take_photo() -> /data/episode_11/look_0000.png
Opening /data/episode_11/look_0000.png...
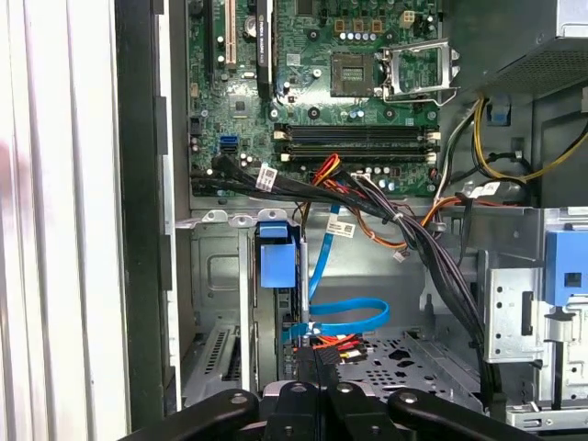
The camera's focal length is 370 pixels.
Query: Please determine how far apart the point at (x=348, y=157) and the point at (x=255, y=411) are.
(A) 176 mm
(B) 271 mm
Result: B
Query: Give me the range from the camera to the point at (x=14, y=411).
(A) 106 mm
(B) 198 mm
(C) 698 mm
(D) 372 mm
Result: D
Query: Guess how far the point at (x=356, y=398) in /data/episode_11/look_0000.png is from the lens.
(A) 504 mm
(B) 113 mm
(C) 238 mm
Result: B
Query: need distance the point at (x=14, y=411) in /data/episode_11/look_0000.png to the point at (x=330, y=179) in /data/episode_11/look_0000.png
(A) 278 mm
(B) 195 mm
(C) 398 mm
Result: C
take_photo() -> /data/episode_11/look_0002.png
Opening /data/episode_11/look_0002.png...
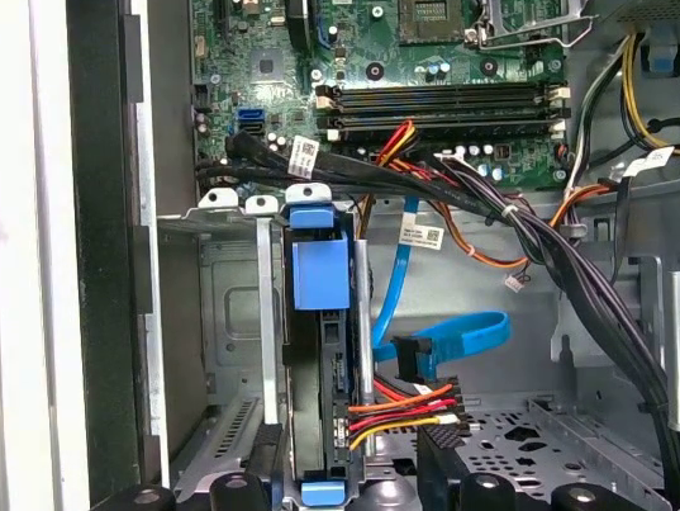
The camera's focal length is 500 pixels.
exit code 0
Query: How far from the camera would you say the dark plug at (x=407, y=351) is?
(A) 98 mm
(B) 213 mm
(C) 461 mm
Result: B
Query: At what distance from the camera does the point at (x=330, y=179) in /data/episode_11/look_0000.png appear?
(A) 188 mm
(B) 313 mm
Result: B
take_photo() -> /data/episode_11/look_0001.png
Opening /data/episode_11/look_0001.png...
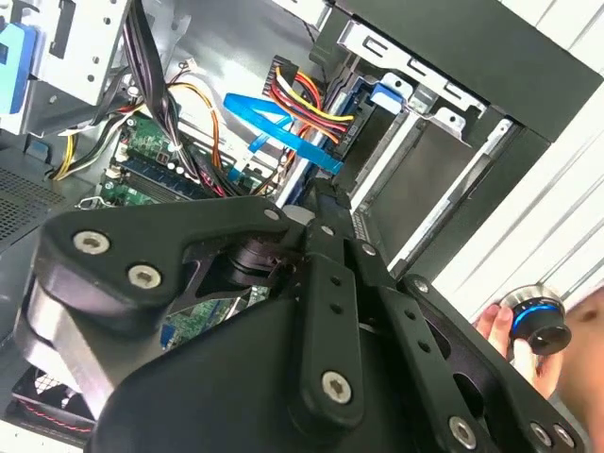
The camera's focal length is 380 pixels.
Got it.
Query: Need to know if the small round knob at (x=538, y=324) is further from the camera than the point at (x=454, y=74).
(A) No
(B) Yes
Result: B
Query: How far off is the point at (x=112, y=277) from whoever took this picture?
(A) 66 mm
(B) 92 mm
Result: A
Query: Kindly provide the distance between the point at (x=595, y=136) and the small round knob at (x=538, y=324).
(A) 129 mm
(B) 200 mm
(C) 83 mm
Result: B
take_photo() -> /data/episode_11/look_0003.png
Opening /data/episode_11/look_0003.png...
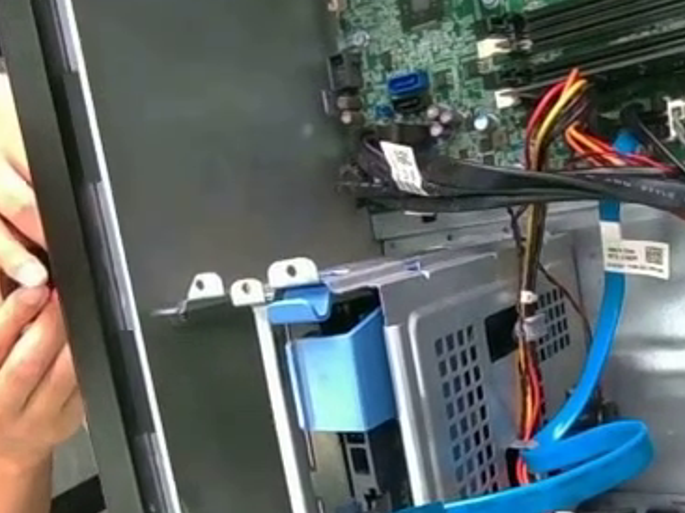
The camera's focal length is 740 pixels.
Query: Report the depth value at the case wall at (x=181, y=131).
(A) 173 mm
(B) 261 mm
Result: B
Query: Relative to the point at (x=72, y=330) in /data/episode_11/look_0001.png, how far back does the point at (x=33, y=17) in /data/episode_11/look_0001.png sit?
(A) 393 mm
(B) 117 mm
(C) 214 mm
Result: B
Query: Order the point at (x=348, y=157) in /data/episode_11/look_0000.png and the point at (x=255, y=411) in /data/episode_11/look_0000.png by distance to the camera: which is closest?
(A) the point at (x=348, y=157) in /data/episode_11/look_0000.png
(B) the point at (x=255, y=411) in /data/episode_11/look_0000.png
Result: B
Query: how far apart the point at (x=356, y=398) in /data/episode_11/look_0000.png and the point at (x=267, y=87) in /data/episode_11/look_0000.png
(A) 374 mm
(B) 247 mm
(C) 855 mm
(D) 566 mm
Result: B
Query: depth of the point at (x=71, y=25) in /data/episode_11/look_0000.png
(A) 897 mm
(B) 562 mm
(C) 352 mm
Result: C
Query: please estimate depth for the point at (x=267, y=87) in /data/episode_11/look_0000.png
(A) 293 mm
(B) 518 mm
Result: A
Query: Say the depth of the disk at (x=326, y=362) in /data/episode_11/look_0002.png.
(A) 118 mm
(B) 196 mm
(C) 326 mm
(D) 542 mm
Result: B
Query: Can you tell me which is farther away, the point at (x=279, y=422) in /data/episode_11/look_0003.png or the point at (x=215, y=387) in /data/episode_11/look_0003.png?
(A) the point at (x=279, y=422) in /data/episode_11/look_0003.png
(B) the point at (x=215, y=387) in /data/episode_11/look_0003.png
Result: B
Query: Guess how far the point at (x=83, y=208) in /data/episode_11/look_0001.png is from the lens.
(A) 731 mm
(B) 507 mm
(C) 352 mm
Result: C
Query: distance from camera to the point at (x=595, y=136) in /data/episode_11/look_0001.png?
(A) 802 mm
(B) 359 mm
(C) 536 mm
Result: B
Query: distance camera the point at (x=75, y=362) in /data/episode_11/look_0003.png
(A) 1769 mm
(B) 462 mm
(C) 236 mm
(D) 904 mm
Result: C
